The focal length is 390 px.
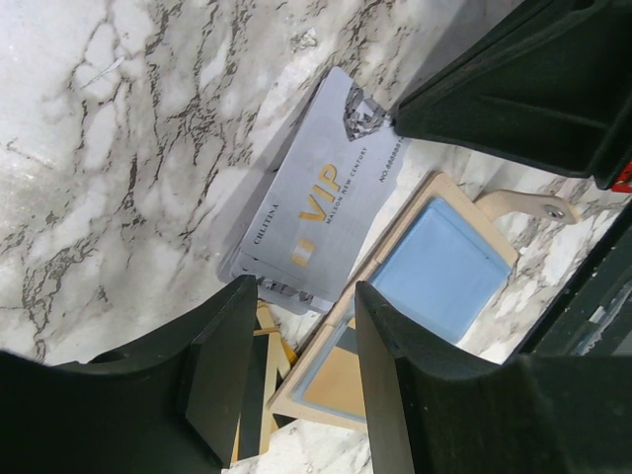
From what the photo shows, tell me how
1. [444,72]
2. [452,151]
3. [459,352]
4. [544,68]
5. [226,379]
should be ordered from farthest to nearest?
1. [452,151]
2. [444,72]
3. [544,68]
4. [226,379]
5. [459,352]

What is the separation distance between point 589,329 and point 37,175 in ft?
1.381

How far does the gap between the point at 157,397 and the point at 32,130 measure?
0.113 m

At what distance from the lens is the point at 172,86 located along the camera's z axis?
139 millimetres

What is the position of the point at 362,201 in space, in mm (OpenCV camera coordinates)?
(21, -19, 185)

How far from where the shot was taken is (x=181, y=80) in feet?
0.459

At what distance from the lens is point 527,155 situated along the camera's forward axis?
158 millimetres

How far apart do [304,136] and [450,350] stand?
0.109 m

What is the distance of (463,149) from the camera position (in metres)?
0.208

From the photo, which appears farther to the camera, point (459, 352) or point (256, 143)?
point (256, 143)

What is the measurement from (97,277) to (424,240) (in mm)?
155

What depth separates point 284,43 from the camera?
5.89 inches

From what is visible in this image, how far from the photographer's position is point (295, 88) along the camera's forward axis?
0.158 meters

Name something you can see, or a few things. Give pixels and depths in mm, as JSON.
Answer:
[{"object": "snap strap", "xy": [538, 204], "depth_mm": 200}, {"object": "blue inner panel", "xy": [440, 267], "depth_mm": 221}]

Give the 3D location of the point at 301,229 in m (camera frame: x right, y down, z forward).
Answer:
(-0.008, -0.006, 0.177)

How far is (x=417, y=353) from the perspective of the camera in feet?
0.255

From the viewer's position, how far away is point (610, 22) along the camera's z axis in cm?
12.1

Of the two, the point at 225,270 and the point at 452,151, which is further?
the point at 452,151
